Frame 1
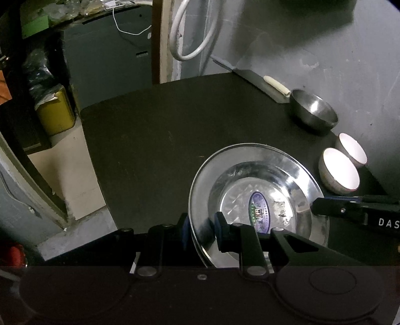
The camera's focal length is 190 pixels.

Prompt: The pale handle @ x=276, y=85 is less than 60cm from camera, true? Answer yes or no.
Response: Yes

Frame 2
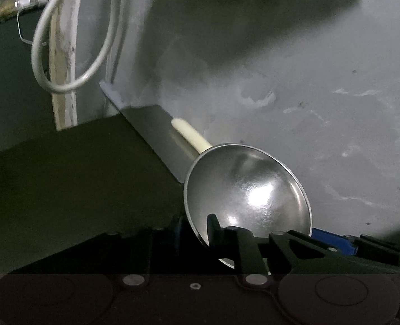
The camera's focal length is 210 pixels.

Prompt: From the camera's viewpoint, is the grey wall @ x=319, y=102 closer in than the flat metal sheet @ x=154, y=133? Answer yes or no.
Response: Yes

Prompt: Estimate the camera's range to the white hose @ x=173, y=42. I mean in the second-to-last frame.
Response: ~42.7cm

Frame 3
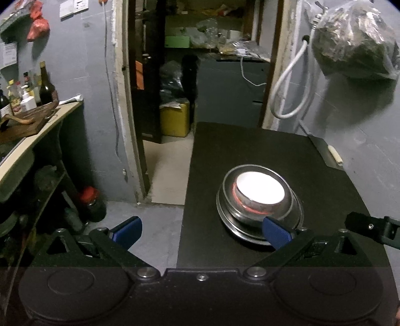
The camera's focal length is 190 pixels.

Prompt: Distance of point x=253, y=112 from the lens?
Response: ~120.1cm

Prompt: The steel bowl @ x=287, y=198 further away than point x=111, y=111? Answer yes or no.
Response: No

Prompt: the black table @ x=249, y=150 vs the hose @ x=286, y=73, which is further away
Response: The hose

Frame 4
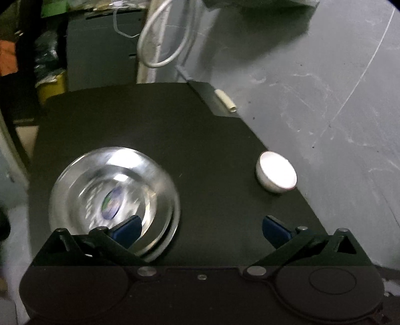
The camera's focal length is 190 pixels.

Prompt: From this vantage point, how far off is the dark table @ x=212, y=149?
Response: ~35.5cm

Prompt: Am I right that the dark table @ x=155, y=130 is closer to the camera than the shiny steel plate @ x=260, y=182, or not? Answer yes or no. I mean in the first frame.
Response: No

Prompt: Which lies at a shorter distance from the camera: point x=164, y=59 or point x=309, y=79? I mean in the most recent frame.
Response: Point x=309, y=79

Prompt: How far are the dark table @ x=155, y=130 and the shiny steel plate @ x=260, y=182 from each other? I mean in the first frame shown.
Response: ~17.9cm

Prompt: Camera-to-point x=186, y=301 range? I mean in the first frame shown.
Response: ~4.4cm

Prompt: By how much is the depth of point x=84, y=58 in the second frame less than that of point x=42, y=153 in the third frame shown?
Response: 33.9cm

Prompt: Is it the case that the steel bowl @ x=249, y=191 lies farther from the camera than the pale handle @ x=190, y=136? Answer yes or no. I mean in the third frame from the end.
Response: No

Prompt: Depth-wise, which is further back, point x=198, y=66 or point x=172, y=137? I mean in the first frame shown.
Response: Point x=198, y=66

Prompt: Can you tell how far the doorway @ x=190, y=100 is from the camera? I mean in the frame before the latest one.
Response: ~170.1cm

